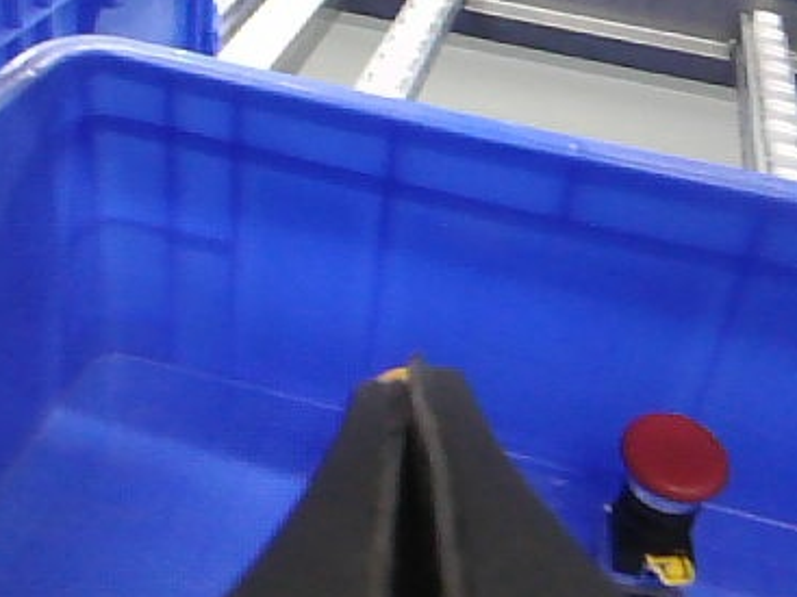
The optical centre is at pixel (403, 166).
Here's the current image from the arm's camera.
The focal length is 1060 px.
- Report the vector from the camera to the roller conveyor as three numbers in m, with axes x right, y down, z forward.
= (0.011, -0.118, 0.846)
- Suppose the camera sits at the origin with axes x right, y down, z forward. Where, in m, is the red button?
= (0.093, 0.102, 0.371)
